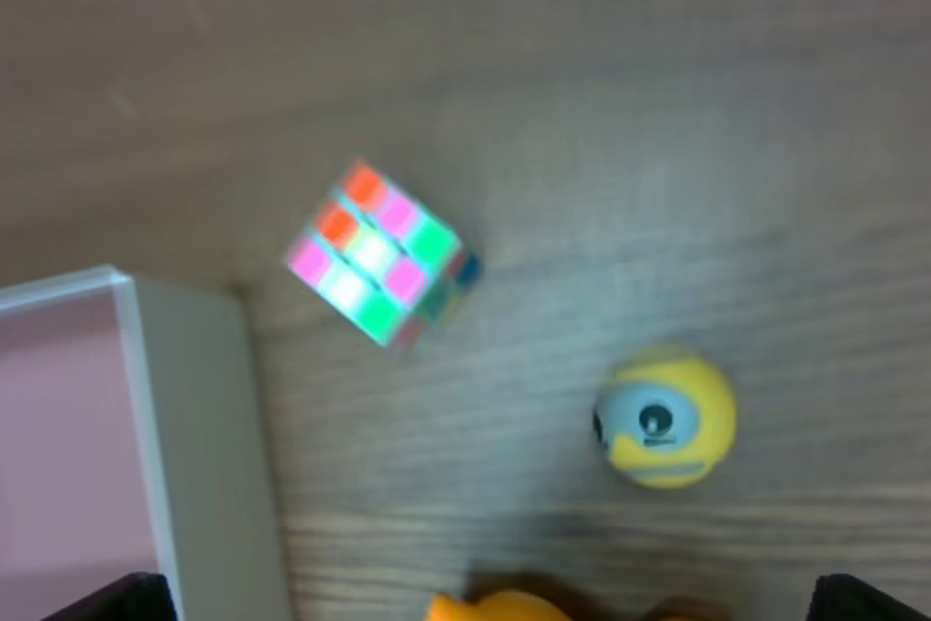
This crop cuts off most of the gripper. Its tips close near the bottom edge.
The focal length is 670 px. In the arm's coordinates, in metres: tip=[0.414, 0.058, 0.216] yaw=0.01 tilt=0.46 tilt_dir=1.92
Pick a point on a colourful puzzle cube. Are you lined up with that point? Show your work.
Colourful puzzle cube: at (377, 256)
Where the gripper would land: (558, 444)
Error right in the picture ≈ -0.073 m
Error up in the picture ≈ 0.083 m
Picture right, in the arm's axes = (cos(yaw), sin(yaw)) = (cos(0.01), sin(0.01)) = (1.000, 0.010)
Picture up, in the arm's axes = (-sin(yaw), cos(yaw)) = (-0.010, 1.000)
Move = error right · picture right + error up · picture up = -0.073 · (1.000, 0.010) + 0.083 · (-0.010, 1.000) = (-0.074, 0.082) m
Target = tip + move = (0.414, 0.058) + (-0.074, 0.082) = (0.340, 0.140) m
Distance to move = √((-0.074)² + 0.082²) = 0.110 m
Lined up (within 0.02 m)? 0.110 ≥ 0.02, so no
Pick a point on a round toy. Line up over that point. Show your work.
Round toy: at (664, 408)
Where the gripper would land: (558, 444)
Error right in the picture ≈ 0.043 m
Error up in the picture ≈ 0.022 m
Picture right, in the arm's axes = (cos(yaw), sin(yaw)) = (cos(0.01), sin(0.01)) = (1.000, 0.010)
Picture up, in the arm's axes = (-sin(yaw), cos(yaw)) = (-0.010, 1.000)
Move = error right · picture right + error up · picture up = 0.043 · (1.000, 0.010) + 0.022 · (-0.010, 1.000) = (0.043, 0.022) m
Target = tip + move = (0.414, 0.058) + (0.043, 0.022) = (0.457, 0.080) m
Distance to move = √(0.043² + 0.022²) = 0.048 m
Lined up before moving (within 0.02 m)? 0.048 ≥ 0.02, so no
